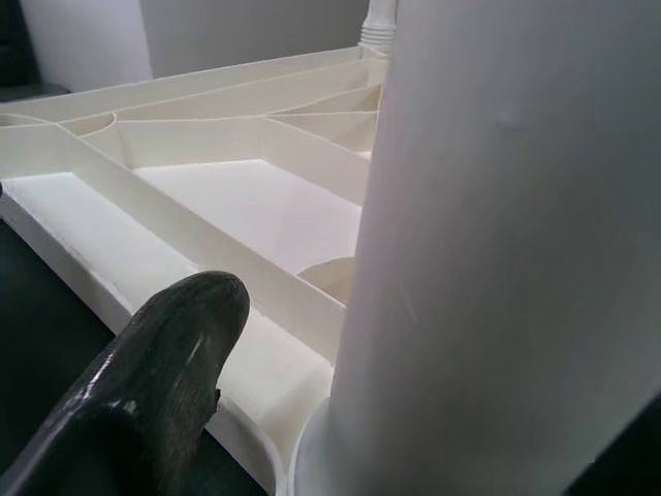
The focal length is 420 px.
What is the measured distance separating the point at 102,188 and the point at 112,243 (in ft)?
0.156

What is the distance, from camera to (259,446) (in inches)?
3.60

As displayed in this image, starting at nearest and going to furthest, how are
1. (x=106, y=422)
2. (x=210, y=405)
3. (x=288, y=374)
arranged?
(x=106, y=422), (x=210, y=405), (x=288, y=374)

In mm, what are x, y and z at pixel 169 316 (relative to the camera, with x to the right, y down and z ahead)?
(-27, 13, 69)

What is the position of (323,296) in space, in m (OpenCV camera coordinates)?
(-0.003, 0.017, 0.133)

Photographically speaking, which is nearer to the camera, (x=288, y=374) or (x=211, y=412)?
(x=211, y=412)

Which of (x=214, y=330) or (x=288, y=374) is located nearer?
(x=214, y=330)

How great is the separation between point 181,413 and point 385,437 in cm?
3.5

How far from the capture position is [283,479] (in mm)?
88

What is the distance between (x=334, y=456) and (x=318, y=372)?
0.141ft

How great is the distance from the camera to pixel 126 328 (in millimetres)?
69

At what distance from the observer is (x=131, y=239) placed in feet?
0.599

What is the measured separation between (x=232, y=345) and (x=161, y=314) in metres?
0.020

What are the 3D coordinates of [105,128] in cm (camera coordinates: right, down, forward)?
(-12.6, -6.3, 23.2)

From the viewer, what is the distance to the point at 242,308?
0.288 feet

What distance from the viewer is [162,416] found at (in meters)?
0.060

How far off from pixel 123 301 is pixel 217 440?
53mm

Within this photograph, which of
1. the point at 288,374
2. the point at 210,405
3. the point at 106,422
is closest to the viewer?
the point at 106,422

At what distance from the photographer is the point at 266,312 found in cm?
14.6

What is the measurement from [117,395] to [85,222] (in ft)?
0.527

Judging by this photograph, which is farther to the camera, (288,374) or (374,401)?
(288,374)

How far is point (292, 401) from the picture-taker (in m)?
0.116

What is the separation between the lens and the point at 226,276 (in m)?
0.090
